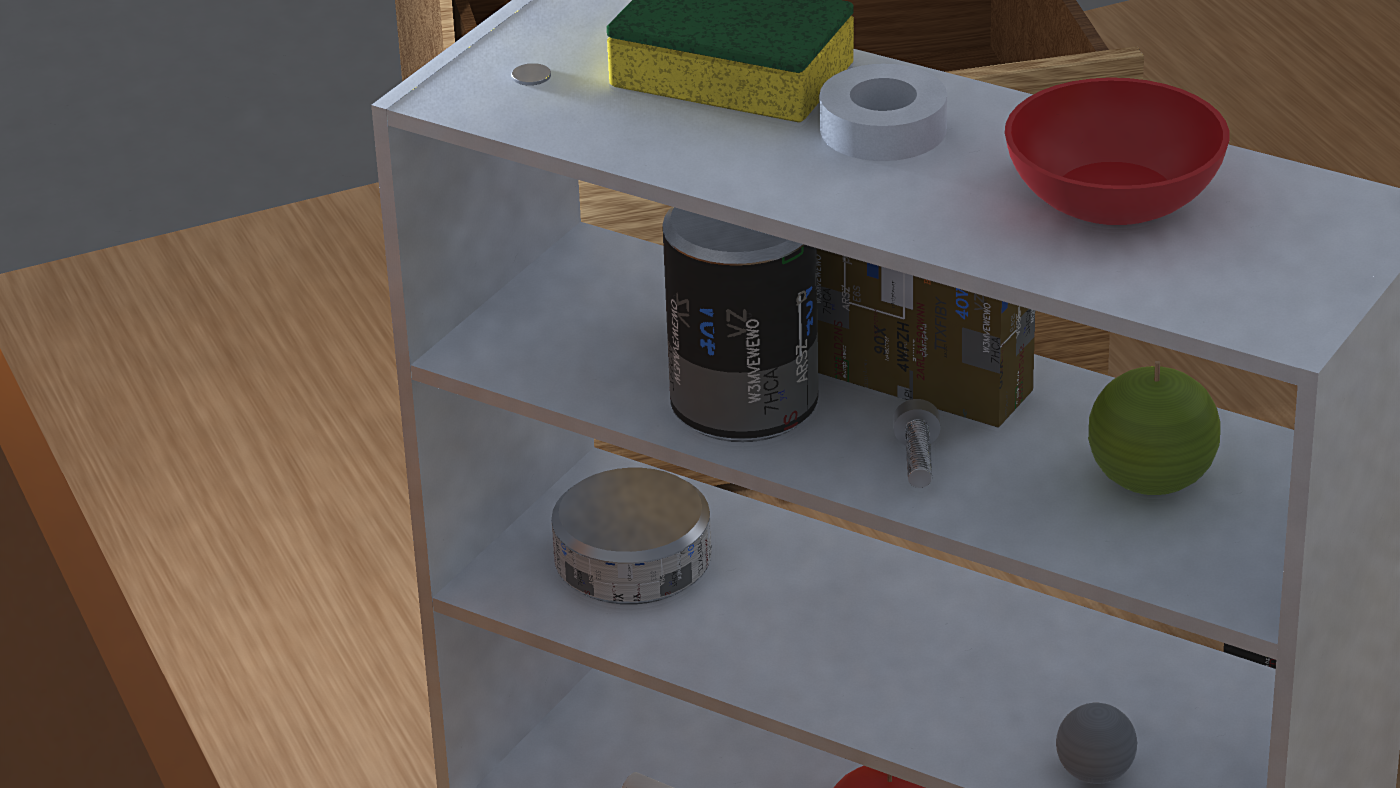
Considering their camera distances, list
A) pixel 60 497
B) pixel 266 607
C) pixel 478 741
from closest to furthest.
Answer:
pixel 60 497 < pixel 478 741 < pixel 266 607

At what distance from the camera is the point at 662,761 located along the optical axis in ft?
6.500

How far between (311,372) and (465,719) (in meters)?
0.467

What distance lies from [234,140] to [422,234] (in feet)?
8.514

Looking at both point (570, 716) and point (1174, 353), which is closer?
point (570, 716)

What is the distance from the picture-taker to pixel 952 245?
5.184 ft

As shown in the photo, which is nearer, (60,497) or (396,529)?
(60,497)

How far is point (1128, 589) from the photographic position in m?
1.610

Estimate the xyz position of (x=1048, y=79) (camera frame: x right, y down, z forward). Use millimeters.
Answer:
(204, -184, 2041)

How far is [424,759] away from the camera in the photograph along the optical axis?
200.3cm

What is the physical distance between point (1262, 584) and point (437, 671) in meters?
0.498

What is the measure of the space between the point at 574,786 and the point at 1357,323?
0.627m

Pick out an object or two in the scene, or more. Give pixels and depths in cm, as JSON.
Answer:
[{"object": "ball", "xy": [1096, 743], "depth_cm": 170.0}, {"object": "bowl", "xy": [1116, 148], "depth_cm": 163.2}]

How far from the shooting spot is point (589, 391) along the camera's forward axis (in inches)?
69.26

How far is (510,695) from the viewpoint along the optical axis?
6.478 feet

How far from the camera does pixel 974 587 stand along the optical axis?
1861 millimetres

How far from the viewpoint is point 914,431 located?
1692mm

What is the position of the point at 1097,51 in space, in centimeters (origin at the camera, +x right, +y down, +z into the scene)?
(23.4, -20.1, 205.0)
